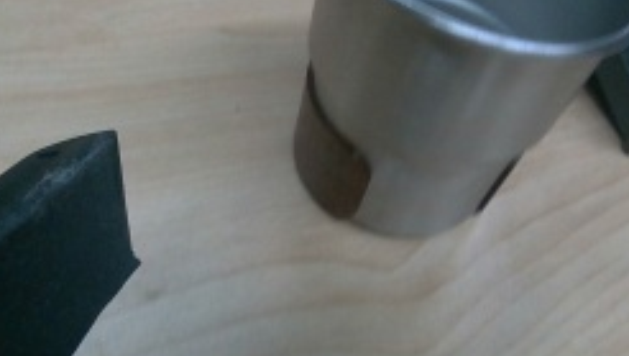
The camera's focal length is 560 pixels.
- The cup near 466,49 vs the spot at 274,55: is the first one nearer the camera? Answer yes or no.
= yes
- How far away does the spot at 602,208 sit from the point where this was shot, in inches?
= 7.5
- i need the depth for the spot at 400,213
[inches]
= 6.3
- Find the distance between the spot at 249,277 and the camera. [inches]
= 6.2
